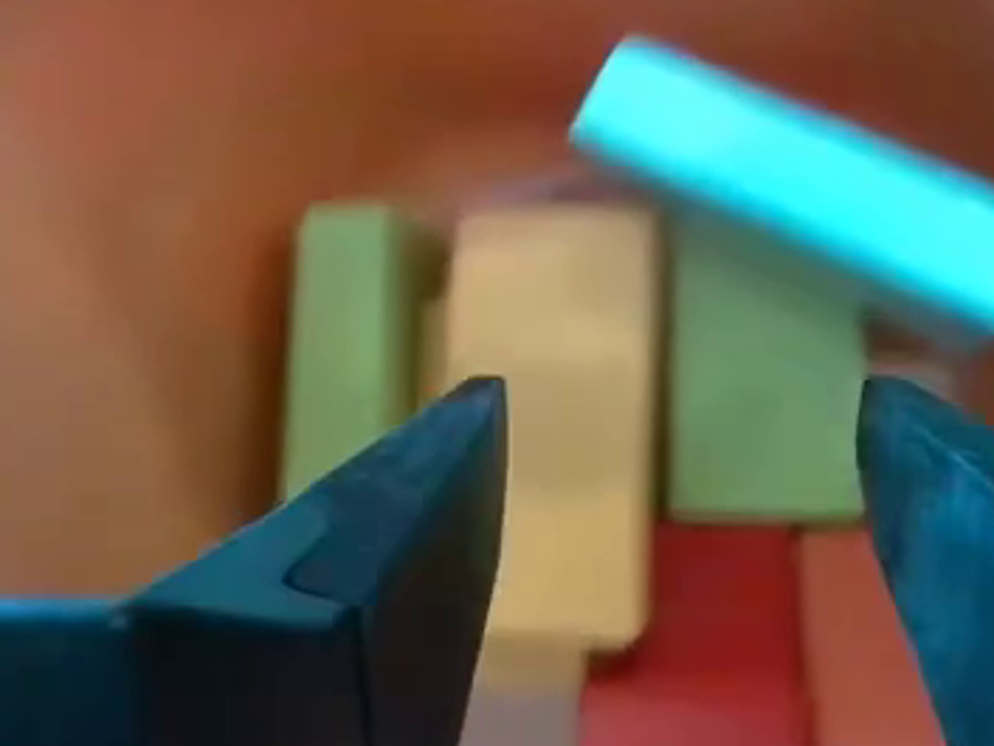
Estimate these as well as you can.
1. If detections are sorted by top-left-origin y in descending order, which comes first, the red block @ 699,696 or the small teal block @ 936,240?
the red block
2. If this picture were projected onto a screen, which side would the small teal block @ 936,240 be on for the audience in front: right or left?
right
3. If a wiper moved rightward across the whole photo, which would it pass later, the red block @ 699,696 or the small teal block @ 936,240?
the small teal block
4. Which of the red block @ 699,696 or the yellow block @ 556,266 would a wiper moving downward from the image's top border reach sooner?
the yellow block
